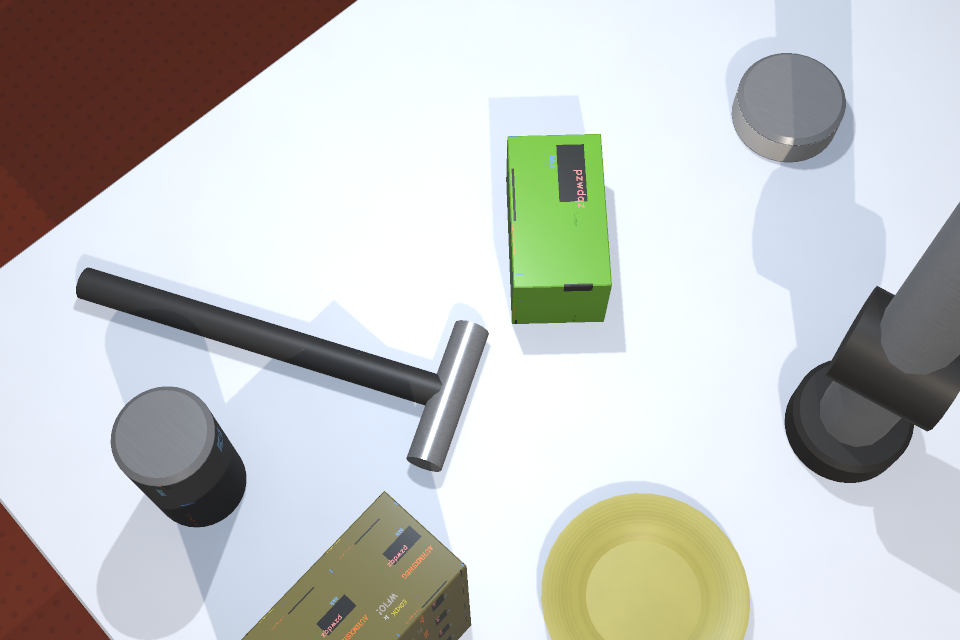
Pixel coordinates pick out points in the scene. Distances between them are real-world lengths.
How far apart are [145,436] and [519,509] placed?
10.58 inches

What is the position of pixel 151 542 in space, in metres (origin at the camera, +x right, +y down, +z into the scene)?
(-0.233, 0.158, 0.891)

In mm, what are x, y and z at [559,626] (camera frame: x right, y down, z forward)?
(54, 208, 854)

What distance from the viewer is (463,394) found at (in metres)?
0.91

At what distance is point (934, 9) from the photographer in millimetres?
1060

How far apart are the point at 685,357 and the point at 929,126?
0.29 m

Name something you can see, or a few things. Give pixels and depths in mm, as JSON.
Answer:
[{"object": "can", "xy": [179, 456], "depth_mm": 789}, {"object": "hammer", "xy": [316, 354], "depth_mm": 918}]

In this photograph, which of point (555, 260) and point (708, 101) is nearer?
point (555, 260)

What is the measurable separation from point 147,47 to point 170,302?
1339 millimetres

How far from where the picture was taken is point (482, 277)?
38.12 inches

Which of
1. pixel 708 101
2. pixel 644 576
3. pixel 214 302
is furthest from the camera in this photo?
pixel 708 101

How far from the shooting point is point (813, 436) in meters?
0.88

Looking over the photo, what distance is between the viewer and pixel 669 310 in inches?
37.67

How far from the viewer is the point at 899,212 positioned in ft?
3.24

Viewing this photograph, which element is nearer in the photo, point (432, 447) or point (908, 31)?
point (432, 447)

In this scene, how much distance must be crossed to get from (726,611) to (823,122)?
386 mm

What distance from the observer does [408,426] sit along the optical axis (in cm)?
92.3

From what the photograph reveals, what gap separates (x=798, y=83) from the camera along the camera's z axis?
992 mm
